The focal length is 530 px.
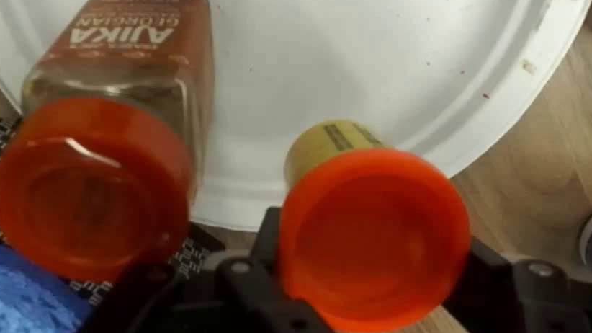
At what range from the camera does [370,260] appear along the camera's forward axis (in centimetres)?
14.6

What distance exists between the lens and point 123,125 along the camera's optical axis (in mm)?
111

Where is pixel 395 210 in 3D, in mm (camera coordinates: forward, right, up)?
(144, 26, -12)

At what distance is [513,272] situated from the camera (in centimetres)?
12.8

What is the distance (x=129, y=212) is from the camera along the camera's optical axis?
11.5 centimetres

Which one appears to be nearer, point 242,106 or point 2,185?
point 2,185

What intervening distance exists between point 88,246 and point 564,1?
0.169m

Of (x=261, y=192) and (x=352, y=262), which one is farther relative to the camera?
(x=261, y=192)

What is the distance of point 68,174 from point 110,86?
0.086 ft

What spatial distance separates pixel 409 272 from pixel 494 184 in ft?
0.364

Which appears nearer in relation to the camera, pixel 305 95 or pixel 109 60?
pixel 109 60

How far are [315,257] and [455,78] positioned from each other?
0.341ft

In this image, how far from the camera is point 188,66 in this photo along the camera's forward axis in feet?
0.448

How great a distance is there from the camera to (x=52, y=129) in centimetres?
10.5

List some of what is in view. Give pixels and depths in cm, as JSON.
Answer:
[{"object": "orange lid", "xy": [372, 237], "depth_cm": 14.5}, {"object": "white plate", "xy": [392, 26], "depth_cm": 20.4}, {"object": "red-capped spice jar", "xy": [91, 188], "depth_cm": 11.1}]

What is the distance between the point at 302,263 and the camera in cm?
14.4

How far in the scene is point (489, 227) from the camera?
0.250 m

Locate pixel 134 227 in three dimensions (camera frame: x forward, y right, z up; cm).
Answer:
(11.7, -3.7, -1.4)
